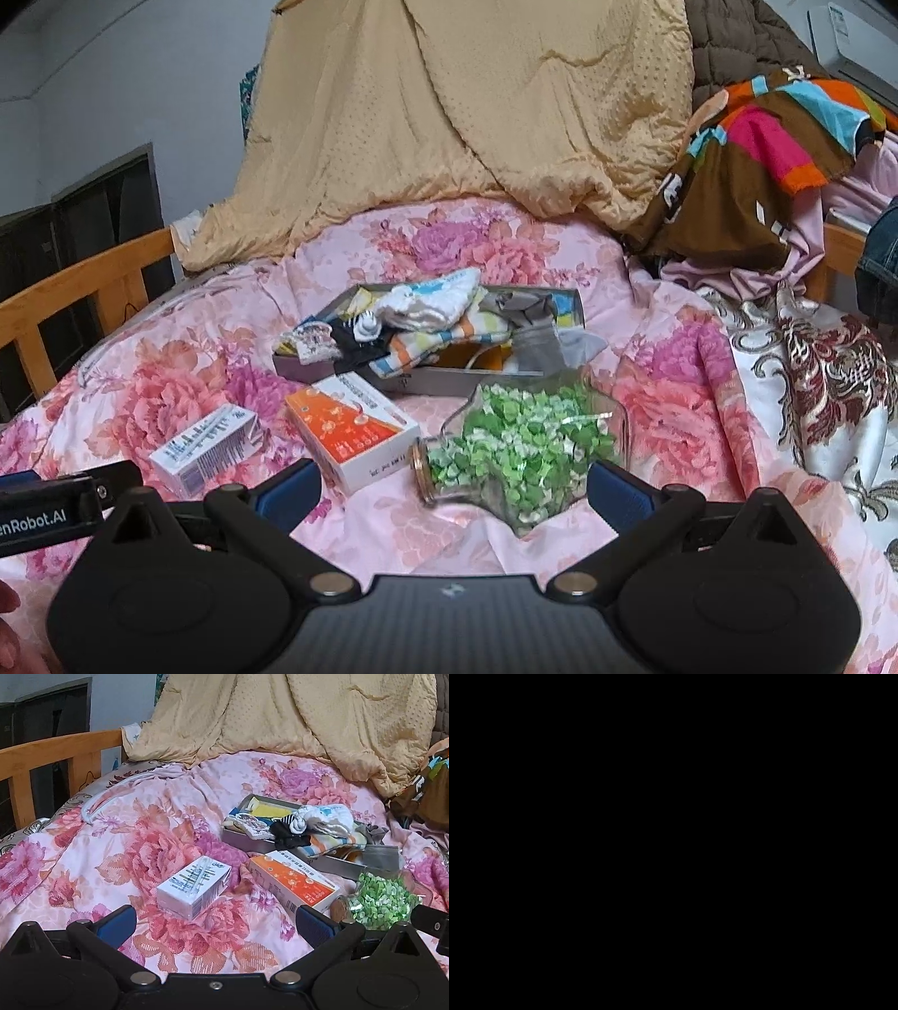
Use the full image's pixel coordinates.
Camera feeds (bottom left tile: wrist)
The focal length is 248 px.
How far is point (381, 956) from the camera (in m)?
0.061
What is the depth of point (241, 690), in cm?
80.1
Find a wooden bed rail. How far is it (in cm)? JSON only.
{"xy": [25, 762], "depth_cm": 35.2}
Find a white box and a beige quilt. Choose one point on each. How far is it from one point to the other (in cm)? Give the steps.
White box: at (195, 886), depth: about 31.0 cm
Beige quilt: at (296, 696), depth: about 80.8 cm
Difference across the image: about 73.4 cm
Depth difference = 80.8 - 31.0 = 49.8 cm
Straight-line distance = sqrt(difference across the image^2 + depth difference^2) = sqrt(73.4^2 + 49.8^2) = 88.7 cm
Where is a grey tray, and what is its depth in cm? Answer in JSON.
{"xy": [375, 865], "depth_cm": 38.6}
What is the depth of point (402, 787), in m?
0.622
